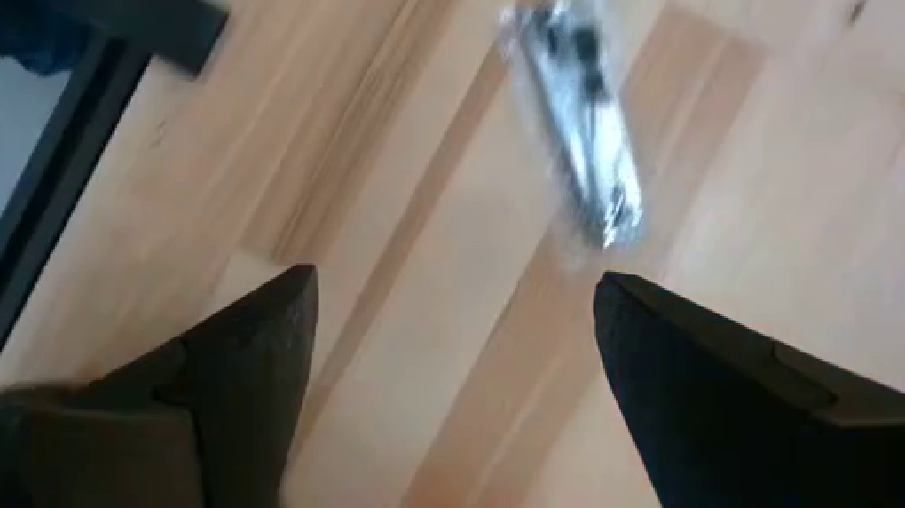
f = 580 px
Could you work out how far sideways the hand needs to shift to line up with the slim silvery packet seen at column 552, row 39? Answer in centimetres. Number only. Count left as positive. -3.8
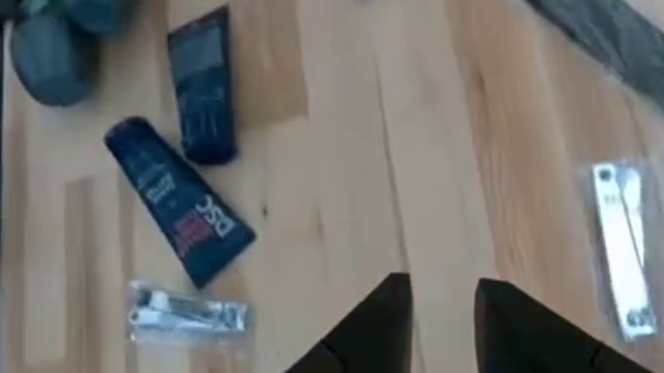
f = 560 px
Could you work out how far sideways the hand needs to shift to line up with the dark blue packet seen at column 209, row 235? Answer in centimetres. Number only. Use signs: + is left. 11.3
